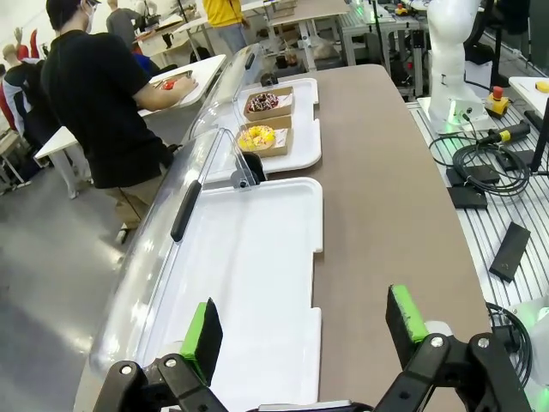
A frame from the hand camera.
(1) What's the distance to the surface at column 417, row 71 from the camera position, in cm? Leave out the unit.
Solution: 220
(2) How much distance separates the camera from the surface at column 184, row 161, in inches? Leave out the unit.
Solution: 19
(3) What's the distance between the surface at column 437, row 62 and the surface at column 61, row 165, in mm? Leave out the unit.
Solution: 3154
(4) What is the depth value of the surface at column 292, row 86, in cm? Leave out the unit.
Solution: 92
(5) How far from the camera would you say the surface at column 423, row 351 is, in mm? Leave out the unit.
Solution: 85
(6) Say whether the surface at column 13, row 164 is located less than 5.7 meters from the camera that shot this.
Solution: Yes
